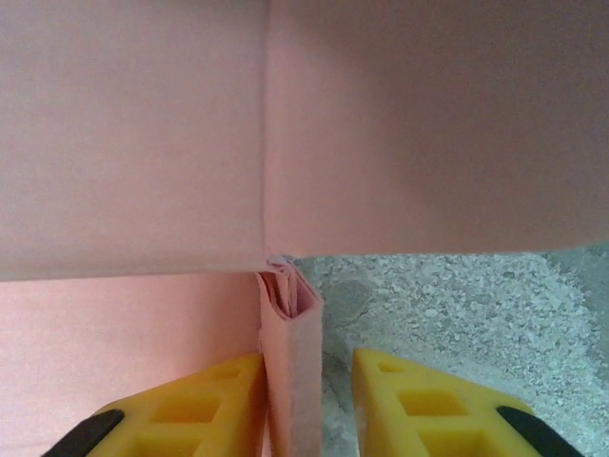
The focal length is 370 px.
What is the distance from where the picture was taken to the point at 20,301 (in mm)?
81

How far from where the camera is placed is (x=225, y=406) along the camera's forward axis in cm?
6.7

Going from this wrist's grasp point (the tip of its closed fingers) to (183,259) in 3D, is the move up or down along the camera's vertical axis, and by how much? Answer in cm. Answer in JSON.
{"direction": "up", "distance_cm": 3.1}

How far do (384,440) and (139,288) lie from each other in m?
0.059

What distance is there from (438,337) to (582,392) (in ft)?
0.164

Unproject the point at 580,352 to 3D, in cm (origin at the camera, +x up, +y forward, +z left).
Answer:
(-3.6, 10.7, -8.0)

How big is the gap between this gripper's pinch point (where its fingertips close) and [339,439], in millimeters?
24

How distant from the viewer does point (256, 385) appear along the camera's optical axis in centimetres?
7.9

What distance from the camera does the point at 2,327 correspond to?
0.081m

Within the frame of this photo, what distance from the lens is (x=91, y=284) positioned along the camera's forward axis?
0.082m

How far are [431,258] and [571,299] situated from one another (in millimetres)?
44

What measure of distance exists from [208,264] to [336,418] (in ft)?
0.220

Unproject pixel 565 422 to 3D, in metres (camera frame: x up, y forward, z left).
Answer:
(-0.057, 0.109, -0.077)

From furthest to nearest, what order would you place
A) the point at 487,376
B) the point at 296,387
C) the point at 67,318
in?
the point at 487,376
the point at 67,318
the point at 296,387

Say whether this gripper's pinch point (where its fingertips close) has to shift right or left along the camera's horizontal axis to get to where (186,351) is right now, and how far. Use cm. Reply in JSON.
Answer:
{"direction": "left", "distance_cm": 2.9}

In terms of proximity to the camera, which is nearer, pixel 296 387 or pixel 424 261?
pixel 296 387

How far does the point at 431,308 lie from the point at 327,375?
0.033m

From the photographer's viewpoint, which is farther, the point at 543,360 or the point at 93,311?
the point at 543,360

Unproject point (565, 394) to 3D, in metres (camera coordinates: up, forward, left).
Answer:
(-0.049, 0.108, -0.076)

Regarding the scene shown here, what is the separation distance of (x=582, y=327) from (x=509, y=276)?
29 mm

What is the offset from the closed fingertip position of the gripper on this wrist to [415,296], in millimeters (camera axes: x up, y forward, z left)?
(18, 5, -28)

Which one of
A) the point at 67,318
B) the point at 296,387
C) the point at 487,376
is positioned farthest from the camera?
the point at 487,376

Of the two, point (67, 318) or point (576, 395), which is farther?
point (576, 395)

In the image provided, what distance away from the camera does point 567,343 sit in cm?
10.6

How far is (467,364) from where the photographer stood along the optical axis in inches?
4.04

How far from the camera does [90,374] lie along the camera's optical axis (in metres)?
0.085

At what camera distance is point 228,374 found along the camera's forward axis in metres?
0.080
